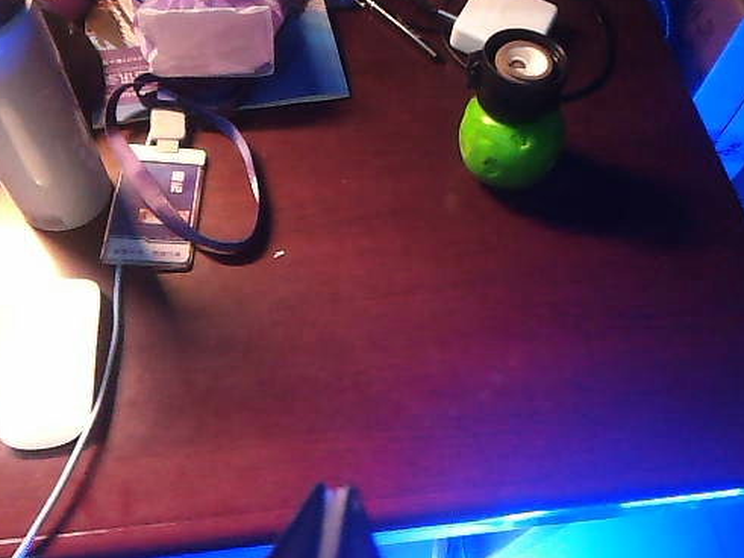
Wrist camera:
The z-distance from the camera to the white mouse is 44.3 centimeters.
To center on the white mouse, the arm must translate left.
